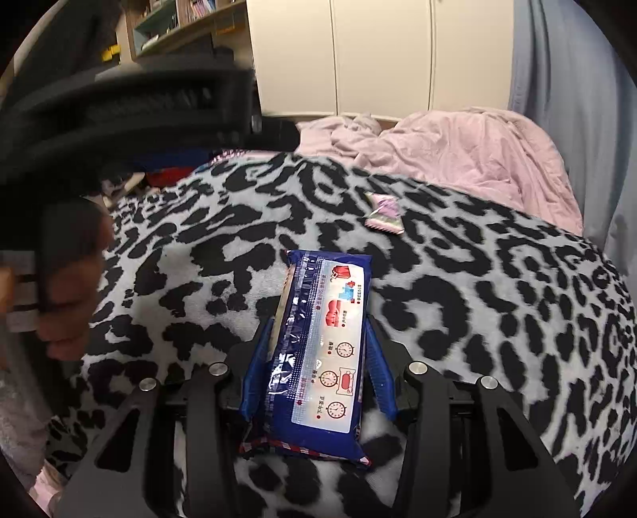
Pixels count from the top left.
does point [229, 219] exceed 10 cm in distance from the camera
yep
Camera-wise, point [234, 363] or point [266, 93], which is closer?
Point [234, 363] is closer to the camera.
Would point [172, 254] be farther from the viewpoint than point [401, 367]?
yep
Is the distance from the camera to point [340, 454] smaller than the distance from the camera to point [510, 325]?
yep
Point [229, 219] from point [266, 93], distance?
Straight line: 125.3 cm.
